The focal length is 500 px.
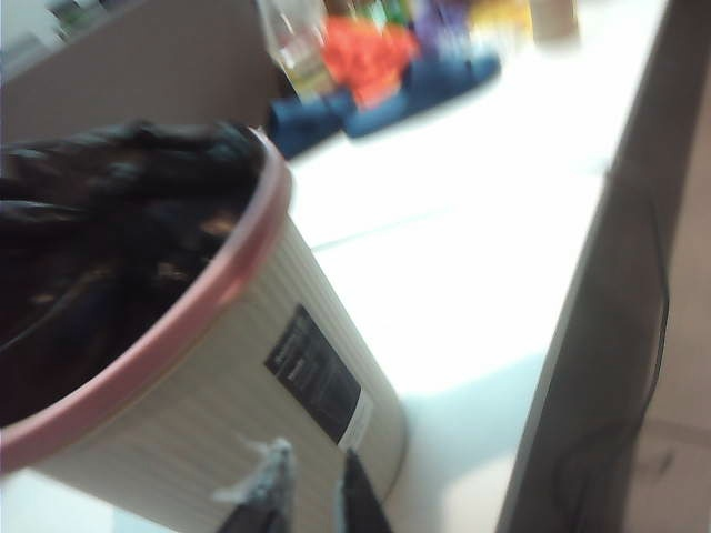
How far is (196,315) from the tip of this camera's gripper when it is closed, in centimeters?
14.2

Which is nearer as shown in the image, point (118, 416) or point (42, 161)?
point (118, 416)

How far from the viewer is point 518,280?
1.629ft

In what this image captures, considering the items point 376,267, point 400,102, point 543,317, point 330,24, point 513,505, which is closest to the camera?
point 513,505

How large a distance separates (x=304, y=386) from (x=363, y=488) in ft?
0.724

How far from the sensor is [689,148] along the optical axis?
1567 mm

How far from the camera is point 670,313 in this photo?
3.977 feet

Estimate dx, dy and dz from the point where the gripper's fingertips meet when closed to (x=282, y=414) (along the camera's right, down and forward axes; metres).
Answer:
(-0.038, 0.046, 0.193)

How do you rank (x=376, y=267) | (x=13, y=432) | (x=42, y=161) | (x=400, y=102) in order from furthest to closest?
(x=400, y=102) → (x=376, y=267) → (x=42, y=161) → (x=13, y=432)

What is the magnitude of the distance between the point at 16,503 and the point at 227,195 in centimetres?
57.6

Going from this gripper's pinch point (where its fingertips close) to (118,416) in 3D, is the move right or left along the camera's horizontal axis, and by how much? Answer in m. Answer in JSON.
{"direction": "left", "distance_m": 0.096}

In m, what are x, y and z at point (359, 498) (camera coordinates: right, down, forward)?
(-0.001, 0.037, 0.082)

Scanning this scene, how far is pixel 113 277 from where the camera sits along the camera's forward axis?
235 millimetres

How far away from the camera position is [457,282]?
1.736 feet

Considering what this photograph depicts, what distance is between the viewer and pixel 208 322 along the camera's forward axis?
22.5 cm

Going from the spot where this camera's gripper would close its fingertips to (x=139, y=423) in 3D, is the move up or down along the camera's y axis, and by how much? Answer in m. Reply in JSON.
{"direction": "down", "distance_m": 0.032}

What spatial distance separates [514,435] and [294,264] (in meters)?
0.222

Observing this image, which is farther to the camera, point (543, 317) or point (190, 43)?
point (190, 43)

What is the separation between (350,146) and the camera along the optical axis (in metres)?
0.877

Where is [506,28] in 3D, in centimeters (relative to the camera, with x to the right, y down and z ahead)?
(24.7, -42.0, 88.9)

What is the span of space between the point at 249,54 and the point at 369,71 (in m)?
0.252

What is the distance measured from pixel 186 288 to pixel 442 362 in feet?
0.914

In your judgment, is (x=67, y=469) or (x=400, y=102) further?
(x=400, y=102)

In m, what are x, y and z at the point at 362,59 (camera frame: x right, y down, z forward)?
(-0.004, -0.396, 0.961)

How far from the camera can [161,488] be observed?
10.05 inches

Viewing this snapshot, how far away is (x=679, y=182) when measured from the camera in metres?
1.489

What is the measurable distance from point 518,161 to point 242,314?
48.2 cm
